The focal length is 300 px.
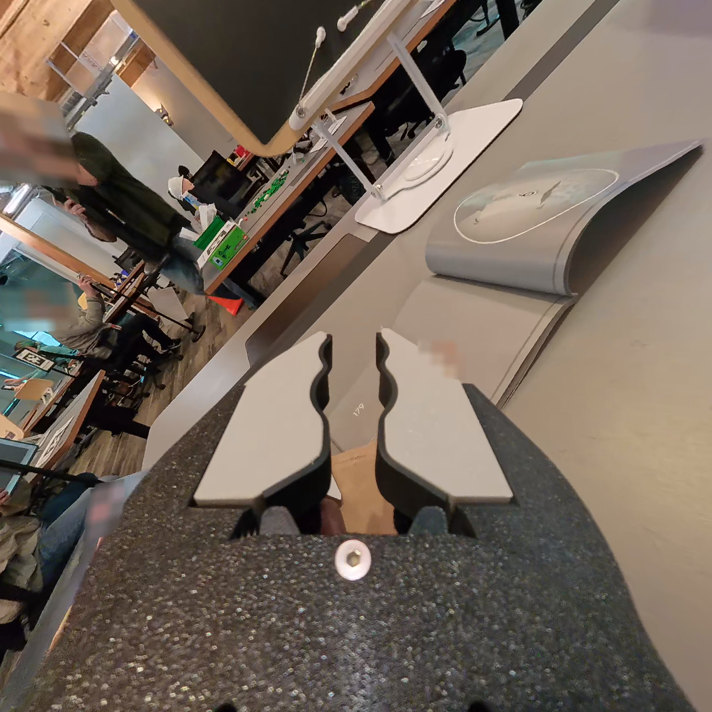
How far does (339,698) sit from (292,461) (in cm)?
4.0

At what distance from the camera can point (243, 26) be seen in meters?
0.337

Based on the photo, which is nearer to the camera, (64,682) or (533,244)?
(64,682)

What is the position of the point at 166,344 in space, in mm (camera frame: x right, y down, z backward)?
(-2387, -142, -3759)

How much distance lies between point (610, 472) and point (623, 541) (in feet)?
0.100

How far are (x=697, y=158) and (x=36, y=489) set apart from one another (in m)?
2.568

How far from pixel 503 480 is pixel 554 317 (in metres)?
0.169

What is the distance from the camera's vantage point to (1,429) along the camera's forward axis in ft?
6.248

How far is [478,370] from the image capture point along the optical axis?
212 mm

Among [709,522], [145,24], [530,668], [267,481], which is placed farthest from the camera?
[145,24]

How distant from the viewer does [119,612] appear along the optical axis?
47mm

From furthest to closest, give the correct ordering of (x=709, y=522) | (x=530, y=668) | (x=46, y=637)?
(x=46, y=637) > (x=709, y=522) > (x=530, y=668)

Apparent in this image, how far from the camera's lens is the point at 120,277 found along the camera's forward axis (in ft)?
16.190

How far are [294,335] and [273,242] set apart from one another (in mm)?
1397

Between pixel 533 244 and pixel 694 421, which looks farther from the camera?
pixel 533 244

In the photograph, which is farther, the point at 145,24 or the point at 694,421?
the point at 145,24

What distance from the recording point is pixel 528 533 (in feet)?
0.187

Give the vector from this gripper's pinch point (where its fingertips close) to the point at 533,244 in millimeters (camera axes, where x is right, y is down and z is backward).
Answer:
(116, -63, -50)

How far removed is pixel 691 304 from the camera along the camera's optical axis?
0.543 feet

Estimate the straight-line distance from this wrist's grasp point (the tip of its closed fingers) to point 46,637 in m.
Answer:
0.377

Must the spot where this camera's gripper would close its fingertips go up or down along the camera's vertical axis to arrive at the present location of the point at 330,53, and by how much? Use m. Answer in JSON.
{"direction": "up", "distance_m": 0.358}

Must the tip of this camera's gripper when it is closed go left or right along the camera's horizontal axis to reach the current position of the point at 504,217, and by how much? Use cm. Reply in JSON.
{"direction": "right", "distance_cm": 10.9}

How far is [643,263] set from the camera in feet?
0.629

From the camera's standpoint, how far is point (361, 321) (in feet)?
1.127

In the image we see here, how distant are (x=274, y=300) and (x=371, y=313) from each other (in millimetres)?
257

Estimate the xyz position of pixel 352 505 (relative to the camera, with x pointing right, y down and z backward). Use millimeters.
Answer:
(-2, 111, -223)

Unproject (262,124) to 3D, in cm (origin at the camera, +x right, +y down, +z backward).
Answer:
(-11.7, -28.9, -37.3)
